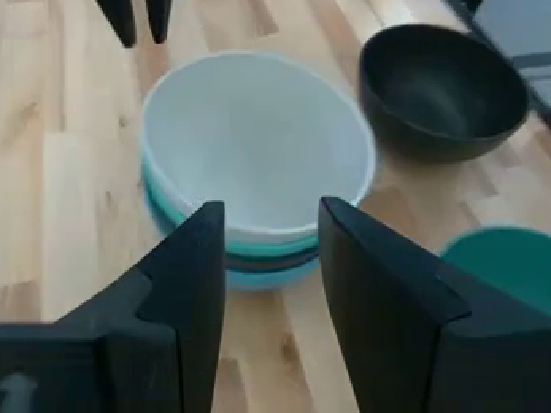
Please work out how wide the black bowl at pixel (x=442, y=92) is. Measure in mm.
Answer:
151 mm
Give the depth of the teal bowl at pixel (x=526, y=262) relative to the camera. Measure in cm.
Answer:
37.2 cm
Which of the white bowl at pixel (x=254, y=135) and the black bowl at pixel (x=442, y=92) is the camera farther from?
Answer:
The black bowl
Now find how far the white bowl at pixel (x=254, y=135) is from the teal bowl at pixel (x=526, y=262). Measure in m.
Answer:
0.219 m
